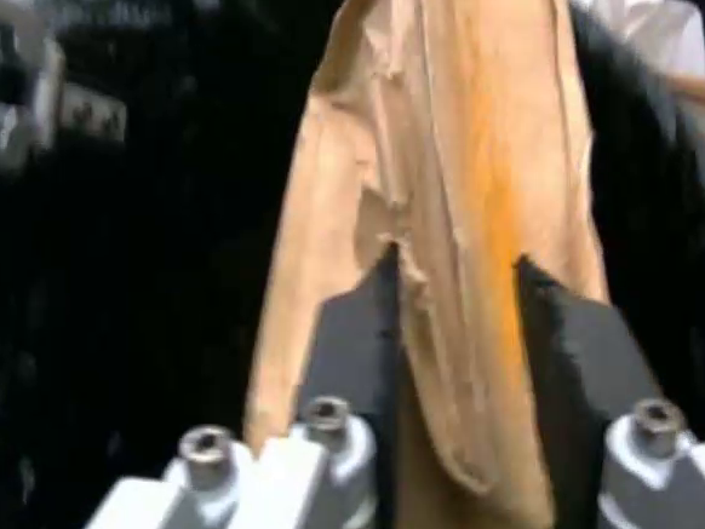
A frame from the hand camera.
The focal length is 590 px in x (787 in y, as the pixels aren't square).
Give the depth of pixel (125, 13) relative to the camera. Report lengths in centimeters.
~22.1 cm.
Where in the image do you see the paper, and how far from the camera (in centimeters)? If it isn't there, say None.
(446, 262), 13.2 cm
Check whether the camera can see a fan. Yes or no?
No.
how far is pixel (439, 264) from pixel (566, 218) in real life
Report lengths in centimeters.
~3.9 cm.
